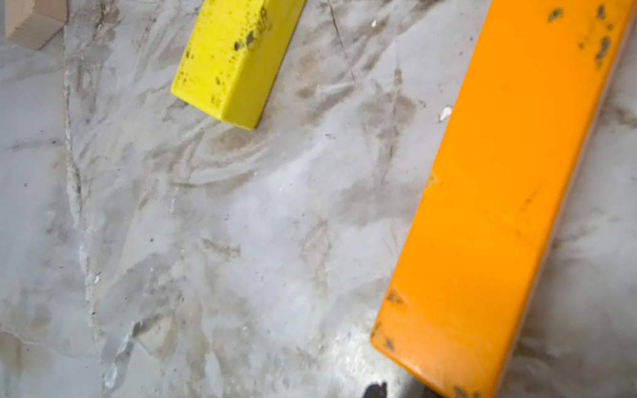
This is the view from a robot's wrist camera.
- Distance (the orange block @ (509,186), pixel (363,130)): 2 inches.
- the orange block @ (509,186) observed depth: 3 inches.
- more distant of pixel (148,175) / pixel (555,18): Pixel (148,175).
- closer to viewer pixel (298,123) vs pixel (166,108): Pixel (298,123).
